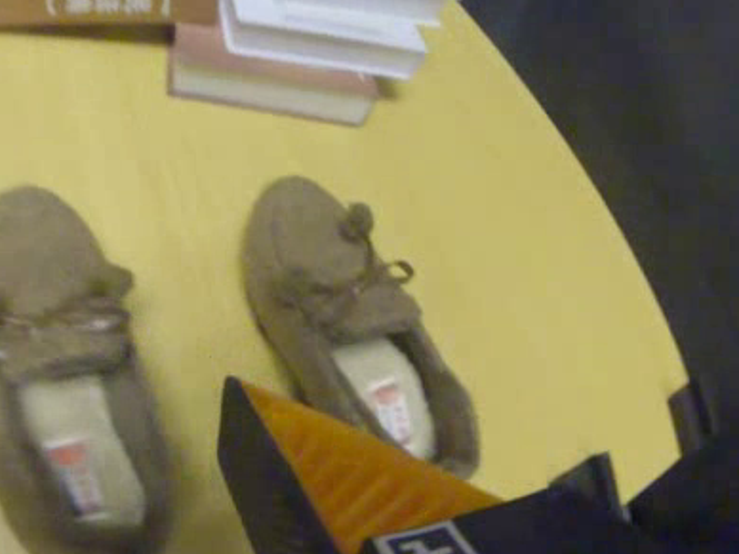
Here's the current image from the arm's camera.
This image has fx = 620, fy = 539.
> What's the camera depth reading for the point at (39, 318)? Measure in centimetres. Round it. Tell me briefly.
26 cm.
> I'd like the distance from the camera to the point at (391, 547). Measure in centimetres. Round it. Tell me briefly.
Roughly 9 cm.
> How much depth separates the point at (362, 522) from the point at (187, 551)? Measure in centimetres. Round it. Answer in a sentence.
The point at (187, 551) is 19 cm farther back.
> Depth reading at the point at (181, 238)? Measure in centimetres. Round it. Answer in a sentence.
The camera is 38 cm from the point at (181, 238).
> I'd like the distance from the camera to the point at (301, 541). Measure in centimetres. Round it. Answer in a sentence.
The camera is 10 cm from the point at (301, 541).
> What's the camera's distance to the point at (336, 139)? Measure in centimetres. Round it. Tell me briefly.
49 cm, roughly.
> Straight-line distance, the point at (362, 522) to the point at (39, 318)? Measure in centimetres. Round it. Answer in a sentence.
They're about 22 cm apart.
